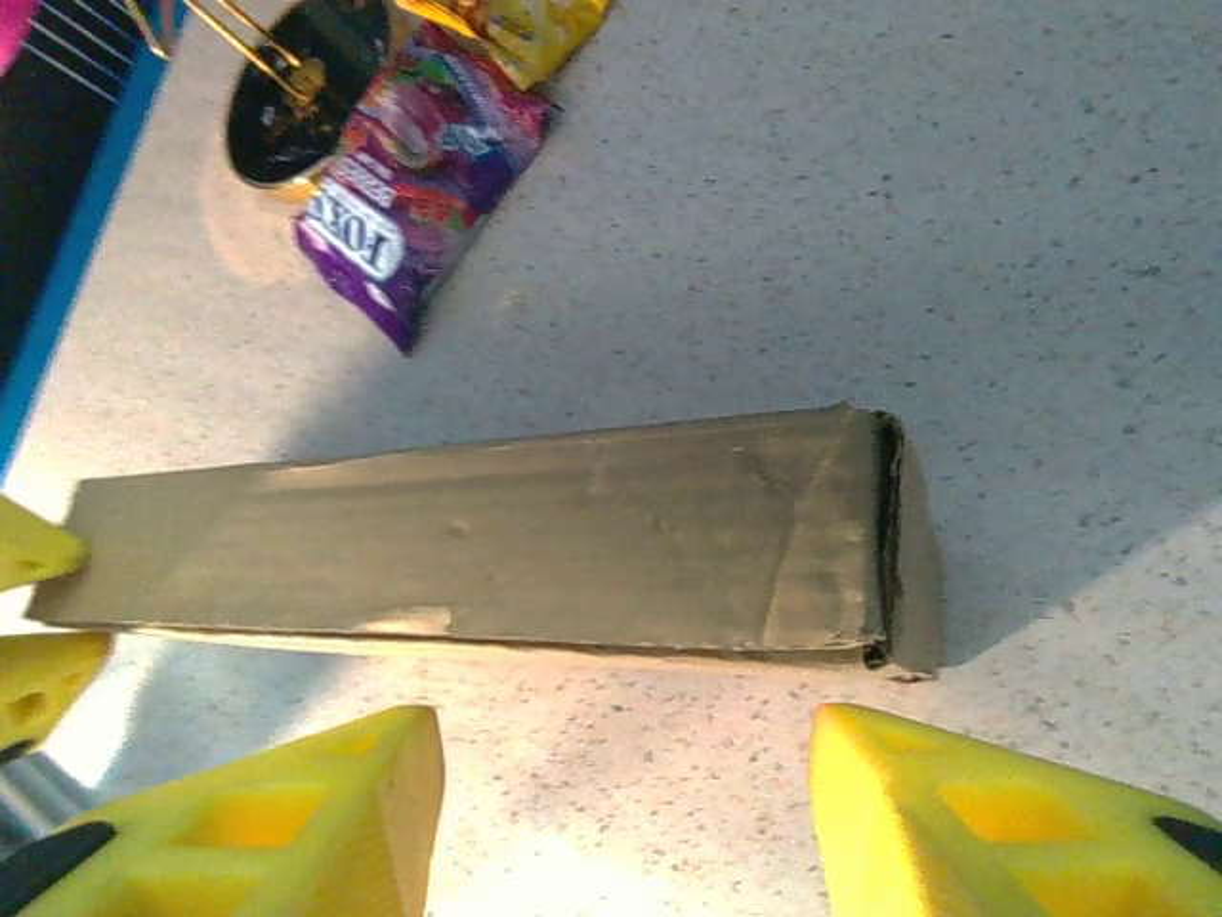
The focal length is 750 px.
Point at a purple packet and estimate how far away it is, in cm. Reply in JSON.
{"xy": [440, 138], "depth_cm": 41.2}
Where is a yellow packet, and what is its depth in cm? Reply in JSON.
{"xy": [527, 37], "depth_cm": 41.4}
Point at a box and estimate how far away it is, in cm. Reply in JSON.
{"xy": [760, 535], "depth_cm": 15.2}
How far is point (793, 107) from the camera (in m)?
0.354
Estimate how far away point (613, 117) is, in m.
0.400
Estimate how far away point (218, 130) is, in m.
0.562
